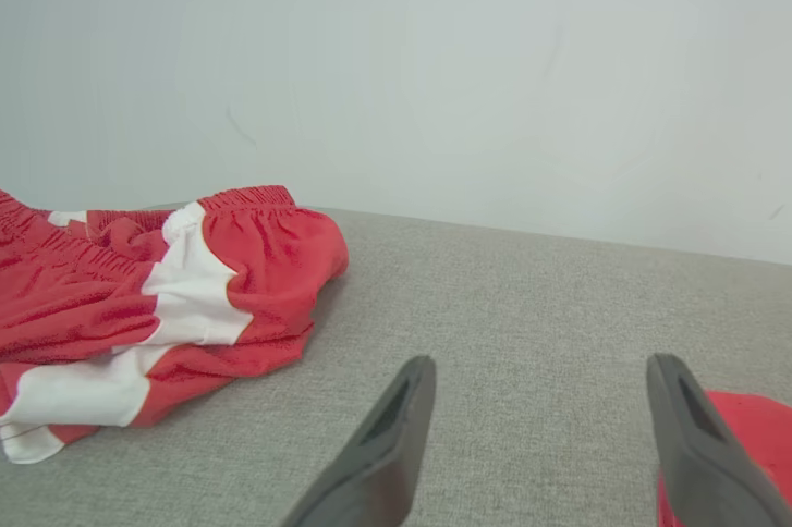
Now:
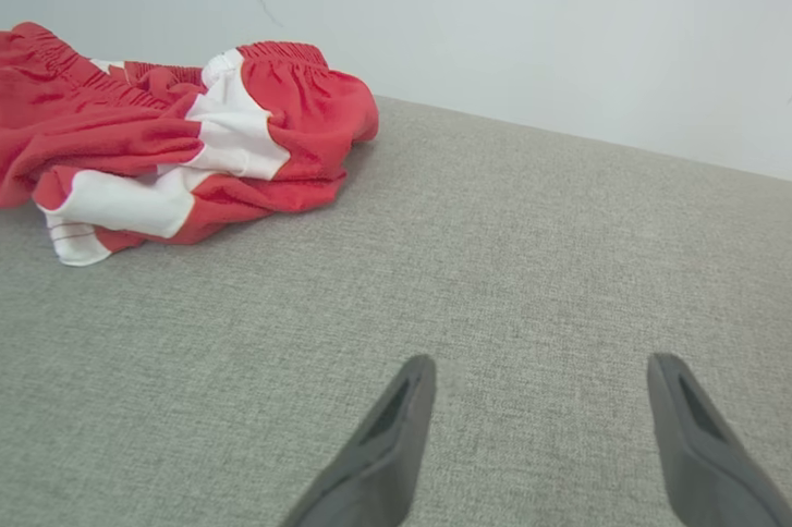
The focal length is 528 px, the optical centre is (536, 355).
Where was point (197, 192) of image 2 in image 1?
[153, 373]
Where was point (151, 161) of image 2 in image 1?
[105, 344]
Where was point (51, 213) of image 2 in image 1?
out of view
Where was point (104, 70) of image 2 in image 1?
[63, 227]
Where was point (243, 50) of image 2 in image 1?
[204, 203]
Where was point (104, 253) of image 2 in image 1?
[56, 446]
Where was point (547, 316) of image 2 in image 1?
[530, 476]
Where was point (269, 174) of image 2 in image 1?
[232, 339]
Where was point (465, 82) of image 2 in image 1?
[438, 183]
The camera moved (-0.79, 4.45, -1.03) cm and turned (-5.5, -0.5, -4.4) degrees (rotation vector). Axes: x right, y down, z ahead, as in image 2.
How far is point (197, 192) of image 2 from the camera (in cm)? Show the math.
Same point in image 1: (153, 373)
Lens distortion: too large to triangulate
Estimated depth ≈ 22.0 cm
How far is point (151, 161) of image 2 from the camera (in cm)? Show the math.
Same point in image 1: (105, 344)
Lens distortion: too large to triangulate
Estimated depth ≈ 21.6 cm
